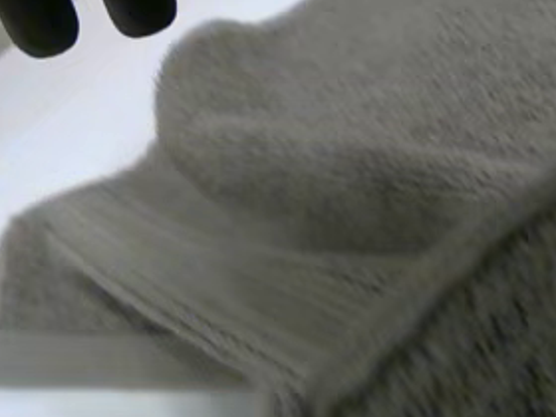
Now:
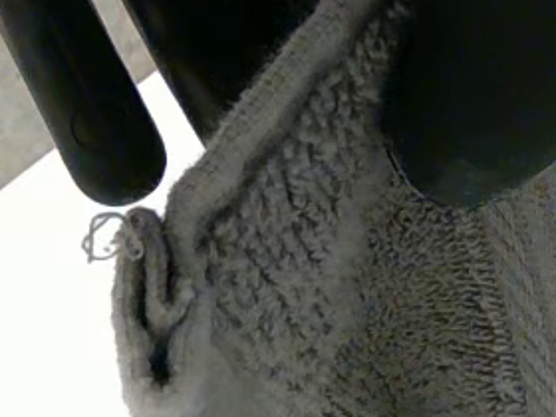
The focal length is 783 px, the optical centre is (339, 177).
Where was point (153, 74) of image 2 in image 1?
out of view
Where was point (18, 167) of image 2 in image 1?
out of view
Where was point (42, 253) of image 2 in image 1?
out of view
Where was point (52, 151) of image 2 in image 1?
out of view
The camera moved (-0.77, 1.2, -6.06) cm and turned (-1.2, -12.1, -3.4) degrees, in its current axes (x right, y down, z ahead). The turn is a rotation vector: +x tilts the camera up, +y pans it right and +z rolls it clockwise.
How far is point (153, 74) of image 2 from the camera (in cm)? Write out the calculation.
Match in image 1: out of view, so can't triangulate
Depth by eye ≈ 68.7 cm
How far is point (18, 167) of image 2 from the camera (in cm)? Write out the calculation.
Match in image 1: out of view, so can't triangulate
Depth by eye ≈ 69.0 cm
